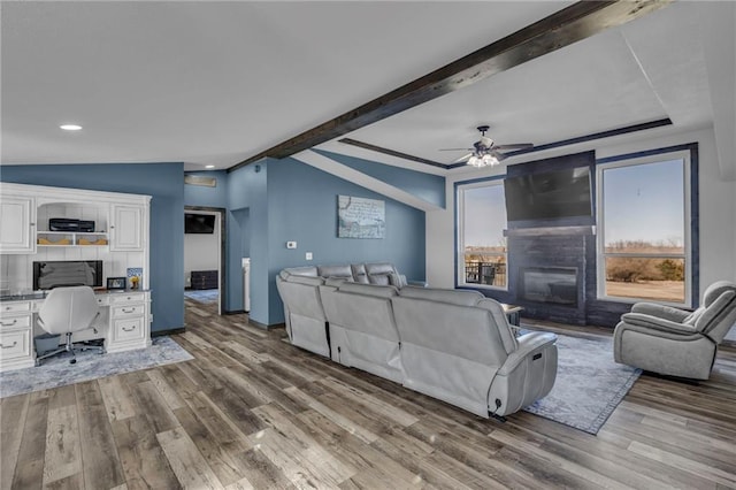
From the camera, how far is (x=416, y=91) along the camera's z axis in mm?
3135

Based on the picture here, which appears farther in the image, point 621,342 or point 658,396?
point 621,342

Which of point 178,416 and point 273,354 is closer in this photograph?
point 178,416

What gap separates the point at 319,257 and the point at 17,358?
152 inches

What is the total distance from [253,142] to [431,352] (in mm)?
3435

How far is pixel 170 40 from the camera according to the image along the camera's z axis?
6.63ft

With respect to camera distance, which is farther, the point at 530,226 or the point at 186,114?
the point at 530,226

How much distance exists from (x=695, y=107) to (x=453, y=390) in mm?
4099

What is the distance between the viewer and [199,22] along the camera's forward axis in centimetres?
191

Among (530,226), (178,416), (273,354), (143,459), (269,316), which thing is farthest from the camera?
(530,226)

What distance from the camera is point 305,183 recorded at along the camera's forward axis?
605 centimetres

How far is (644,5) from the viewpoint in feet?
6.76

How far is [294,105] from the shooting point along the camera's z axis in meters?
3.42

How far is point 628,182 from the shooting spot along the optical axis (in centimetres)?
565

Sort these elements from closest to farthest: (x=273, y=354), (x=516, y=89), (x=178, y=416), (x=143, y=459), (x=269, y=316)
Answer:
(x=143, y=459) < (x=178, y=416) < (x=516, y=89) < (x=273, y=354) < (x=269, y=316)

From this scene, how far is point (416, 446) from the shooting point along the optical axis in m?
2.38

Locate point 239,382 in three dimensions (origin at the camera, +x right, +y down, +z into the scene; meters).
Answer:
(-1.25, 1.34, 3.51)

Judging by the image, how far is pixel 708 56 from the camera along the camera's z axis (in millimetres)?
2260

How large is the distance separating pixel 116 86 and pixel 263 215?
10.6 feet

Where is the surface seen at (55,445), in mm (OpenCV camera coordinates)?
(-2093, 1345, 2414)

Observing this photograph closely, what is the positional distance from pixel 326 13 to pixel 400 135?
3.41 meters

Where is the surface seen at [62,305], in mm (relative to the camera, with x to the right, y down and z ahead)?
(-3313, 655, 3908)

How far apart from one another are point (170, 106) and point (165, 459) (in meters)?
2.62
